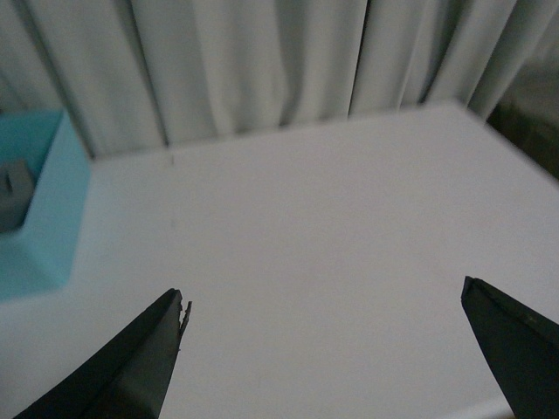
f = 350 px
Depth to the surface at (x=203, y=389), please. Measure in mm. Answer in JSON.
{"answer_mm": 326}

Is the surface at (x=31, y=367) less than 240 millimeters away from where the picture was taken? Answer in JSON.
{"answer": false}

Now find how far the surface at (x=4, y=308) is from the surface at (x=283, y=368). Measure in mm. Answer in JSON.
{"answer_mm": 317}

